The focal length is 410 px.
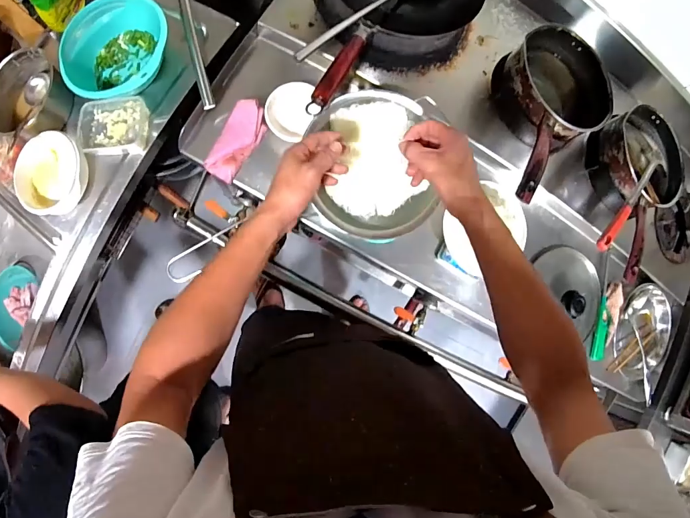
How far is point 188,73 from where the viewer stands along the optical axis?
2.216ft

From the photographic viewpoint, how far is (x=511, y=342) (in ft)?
1.458

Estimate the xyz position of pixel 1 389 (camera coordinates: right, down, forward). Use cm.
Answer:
(-50.5, 21.3, 43.0)

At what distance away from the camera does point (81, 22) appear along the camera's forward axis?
1.846ft

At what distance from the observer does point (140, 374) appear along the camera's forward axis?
14.12 inches

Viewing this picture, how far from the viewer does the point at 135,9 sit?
627 millimetres

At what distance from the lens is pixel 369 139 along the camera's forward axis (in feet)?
2.205

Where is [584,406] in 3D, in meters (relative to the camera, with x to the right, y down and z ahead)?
(0.238, 0.153, 0.342)

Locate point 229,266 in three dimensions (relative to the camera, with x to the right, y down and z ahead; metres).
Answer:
(-0.126, 0.009, 0.440)

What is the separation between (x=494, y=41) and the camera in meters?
0.763

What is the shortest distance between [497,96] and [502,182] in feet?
0.597

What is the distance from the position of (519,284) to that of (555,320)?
0.058m

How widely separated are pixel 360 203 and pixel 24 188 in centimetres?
63.9

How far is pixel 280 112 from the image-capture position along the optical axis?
69.8 centimetres

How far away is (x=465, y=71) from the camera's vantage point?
0.754m
